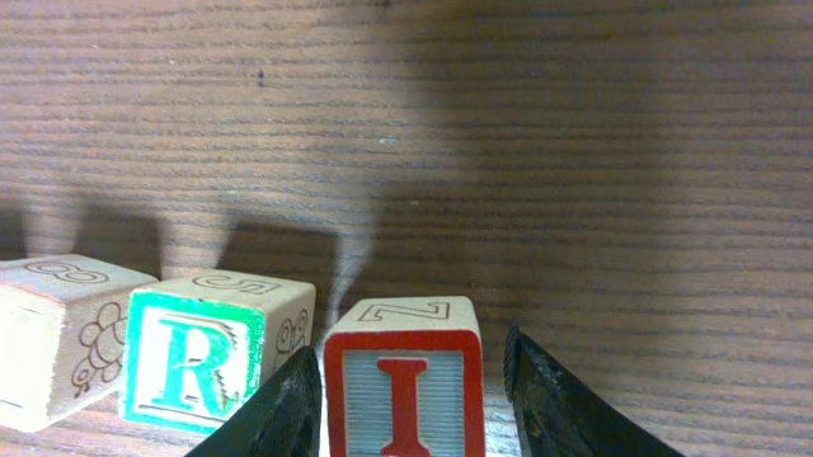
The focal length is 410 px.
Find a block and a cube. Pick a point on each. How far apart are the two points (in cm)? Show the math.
Block: at (402, 343), depth ≈ 7.8 cm
Cube: at (221, 323), depth ≈ 8.2 cm
Difference across the image ≈ 3.6 cm
Depth difference = 8.2 - 7.8 = 0.4 cm
Total distance = √(difference across the image² + depth difference²) = √(3.6² + 0.4²) = 3.6 cm
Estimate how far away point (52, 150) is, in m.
0.12
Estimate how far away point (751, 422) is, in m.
0.10
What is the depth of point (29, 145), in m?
0.12
